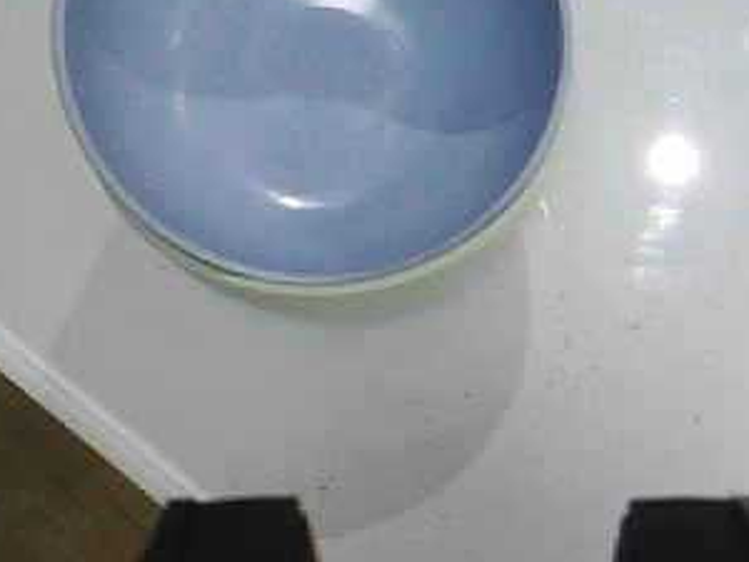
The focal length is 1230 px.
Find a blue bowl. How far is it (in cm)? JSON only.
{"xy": [313, 16], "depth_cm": 38.7}
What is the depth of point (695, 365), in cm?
35.6
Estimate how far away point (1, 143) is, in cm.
40.0
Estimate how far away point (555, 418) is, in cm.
35.0
